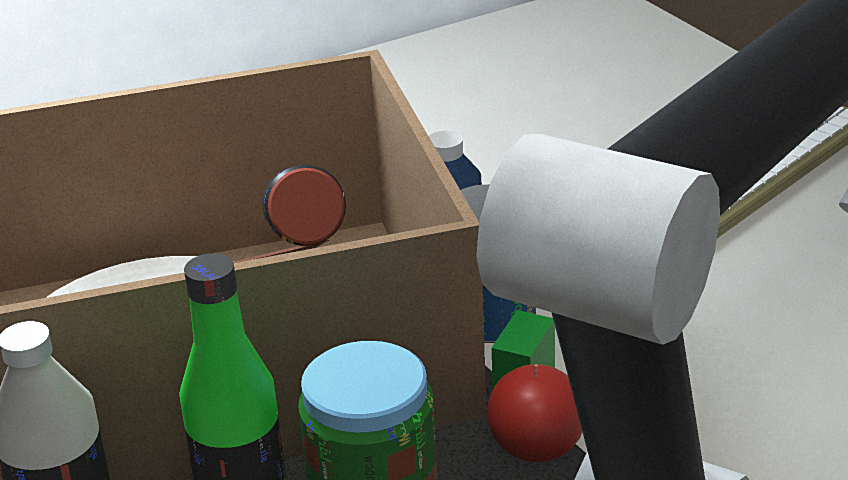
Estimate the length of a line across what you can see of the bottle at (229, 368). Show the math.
True size ~ 5.0 cm
Endpoints: (184, 374), (264, 364)
Size in the image = sqrt((264 - 184)**2 + (374 - 364)**2) = 81 px
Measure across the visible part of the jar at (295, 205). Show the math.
True size ~ 6.5 cm
Endpoints: (262, 205), (345, 205)
Size in the image = 345 - 262 = 83 px
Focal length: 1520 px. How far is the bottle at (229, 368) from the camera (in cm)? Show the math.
Distance from the camera = focal length * true size / size in the image = 1520 * 5.0 / 81 = 93.8 cm
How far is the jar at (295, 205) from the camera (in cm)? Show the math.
Distance from the camera = focal length * true size / size in the image = 1520 * 6.5 / 83 = 119.0 cm
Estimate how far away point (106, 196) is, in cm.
129.6
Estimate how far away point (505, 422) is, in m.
1.071
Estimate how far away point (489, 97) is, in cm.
159.2
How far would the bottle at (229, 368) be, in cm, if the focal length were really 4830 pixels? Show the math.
Distance from the camera = focal length * true size / size in the image = 4830 * 5.0 / 81 = 298.1 cm
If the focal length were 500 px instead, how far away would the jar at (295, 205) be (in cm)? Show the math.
Distance from the camera = focal length * true size / size in the image = 500 * 6.5 / 83 = 39.2 cm
